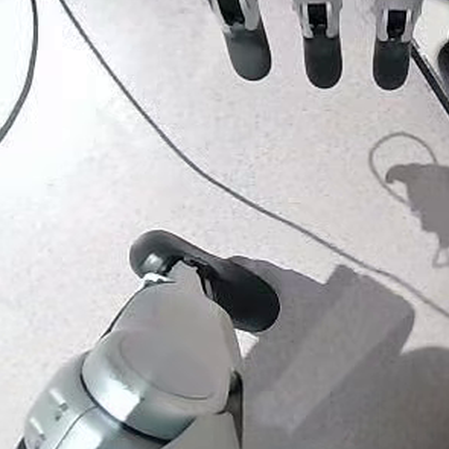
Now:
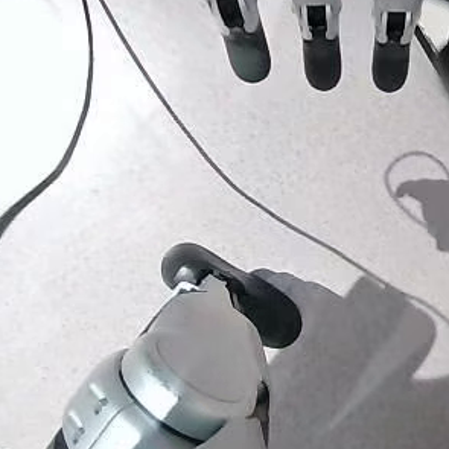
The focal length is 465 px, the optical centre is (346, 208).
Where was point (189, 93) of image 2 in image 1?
[149, 76]
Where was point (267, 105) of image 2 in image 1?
[232, 86]
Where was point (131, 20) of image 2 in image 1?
[84, 1]
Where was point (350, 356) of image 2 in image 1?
[329, 336]
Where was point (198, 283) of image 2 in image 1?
[167, 272]
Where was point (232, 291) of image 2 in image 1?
[204, 277]
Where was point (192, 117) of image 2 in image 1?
[154, 101]
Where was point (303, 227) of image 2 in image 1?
[275, 209]
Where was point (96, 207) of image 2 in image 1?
[58, 198]
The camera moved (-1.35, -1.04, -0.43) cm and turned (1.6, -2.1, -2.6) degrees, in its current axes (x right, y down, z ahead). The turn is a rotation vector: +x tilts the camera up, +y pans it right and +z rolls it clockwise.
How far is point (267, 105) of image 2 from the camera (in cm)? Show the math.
In image 1: (232, 86)
Lens distortion: small
Without the rotation = (232, 86) rotated by (-1.6, 2.1, 2.6) degrees = (256, 96)
Disparity in x = 256 - 267 = -11 px
Pixels from centre = 256 - 346 = -90 px
Depth = (focal length * move right - pixels from centre * move ahead) / disparity = (465 * (-1.35) - (-90) * (-0.43)) / (-11) = (-627.75 - 38.7) / (-11) = -666.45 / (-11) = 60.6 cm
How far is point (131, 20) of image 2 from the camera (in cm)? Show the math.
In image 1: (84, 1)
Lens distortion: too large to triangulate
Estimated depth ≈ 57.0 cm
